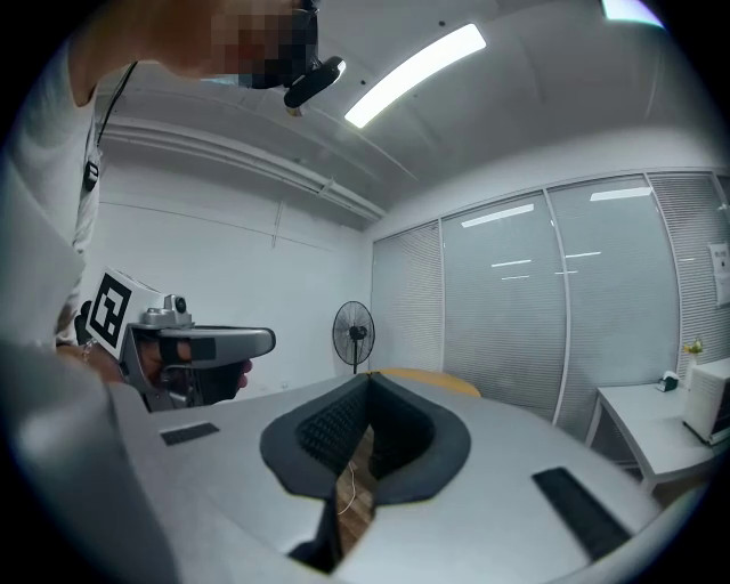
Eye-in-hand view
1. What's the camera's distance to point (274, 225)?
Approx. 1.9 metres
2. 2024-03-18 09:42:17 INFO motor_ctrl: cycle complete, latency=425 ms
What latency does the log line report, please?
425 ms
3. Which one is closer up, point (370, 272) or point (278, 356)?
Point (278, 356)
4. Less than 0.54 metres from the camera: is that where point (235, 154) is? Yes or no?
No
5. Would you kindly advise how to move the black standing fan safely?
Switch it off first, then hold it by its pole and keep fingers away from the blades.
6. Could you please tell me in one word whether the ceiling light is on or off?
On
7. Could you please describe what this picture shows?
A fisheye view from a gripper shows a person holding a similar device with a black-and-white marker in a white room with a fan, tables and glass partitions with blinds.
